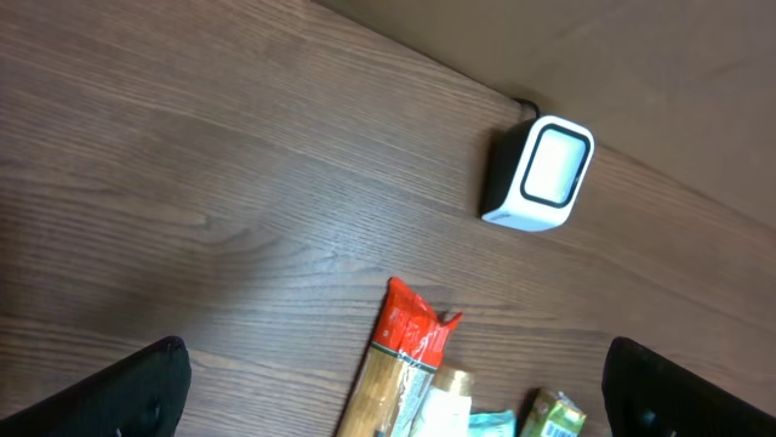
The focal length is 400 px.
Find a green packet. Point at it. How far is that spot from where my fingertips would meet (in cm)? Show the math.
Where the fingertips would meet: pixel (385, 359), depth ~ 9.5 cm
Green packet: pixel (555, 416), depth ~ 46.3 cm
Forward = object depth - fingertip depth = 46.3 - 9.5 = 36.8 cm
Right of the fingertips ~ 19.8 cm
Down from the fingertips ~ 20.0 cm
Total distance = sqrt(forward**2 + right**2 + down**2) = sqrt(36.8**2 + 19.8**2 + 20.0**2) = 46.3 cm
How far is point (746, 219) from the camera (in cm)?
67.6
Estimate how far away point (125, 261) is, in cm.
35.2
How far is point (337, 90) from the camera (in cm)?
43.3
